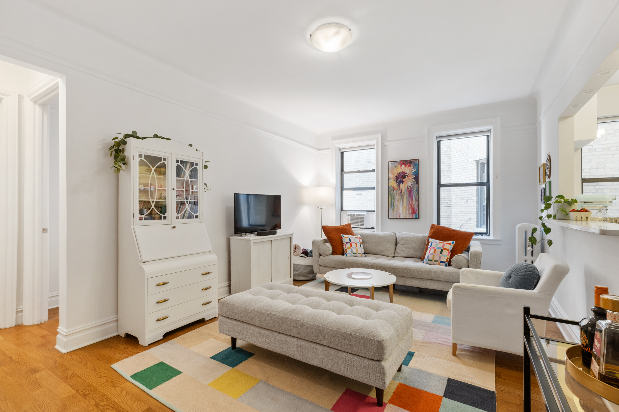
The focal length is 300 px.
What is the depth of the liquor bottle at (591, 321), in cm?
71.4
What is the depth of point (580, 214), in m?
2.344
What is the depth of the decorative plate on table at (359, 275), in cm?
328.7
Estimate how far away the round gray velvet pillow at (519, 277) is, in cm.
227.3
